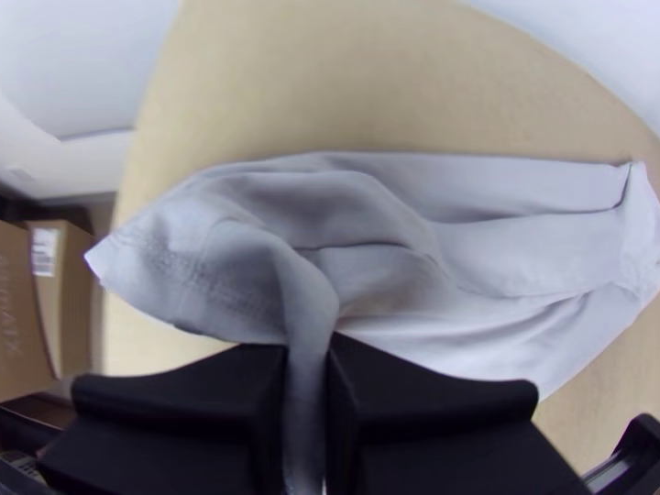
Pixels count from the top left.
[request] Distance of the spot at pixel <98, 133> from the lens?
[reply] approximately 0.528 metres
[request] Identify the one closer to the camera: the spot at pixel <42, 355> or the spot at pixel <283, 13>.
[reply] the spot at pixel <283, 13>
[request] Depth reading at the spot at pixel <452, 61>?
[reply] approximately 0.246 metres
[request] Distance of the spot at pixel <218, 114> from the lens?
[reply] approximately 0.188 metres
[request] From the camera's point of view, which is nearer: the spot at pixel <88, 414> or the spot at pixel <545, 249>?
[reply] the spot at pixel <88, 414>
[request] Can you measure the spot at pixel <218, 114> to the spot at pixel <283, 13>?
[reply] approximately 0.128 metres
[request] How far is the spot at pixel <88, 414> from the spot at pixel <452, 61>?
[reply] approximately 0.332 metres
